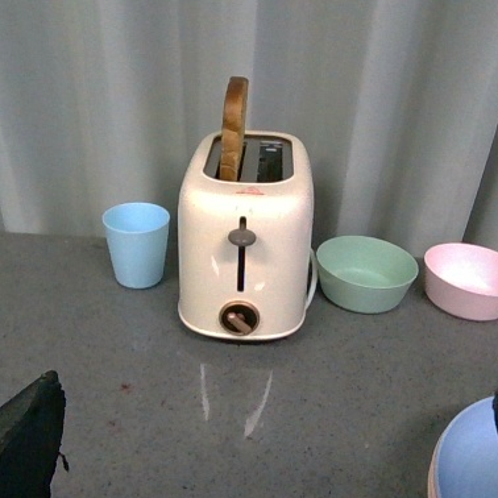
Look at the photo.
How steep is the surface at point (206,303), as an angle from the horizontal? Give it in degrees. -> 89
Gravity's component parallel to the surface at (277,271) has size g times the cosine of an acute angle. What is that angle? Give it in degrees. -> 1
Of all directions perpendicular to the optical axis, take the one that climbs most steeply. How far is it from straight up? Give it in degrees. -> 28
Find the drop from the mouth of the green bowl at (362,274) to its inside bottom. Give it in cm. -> 4
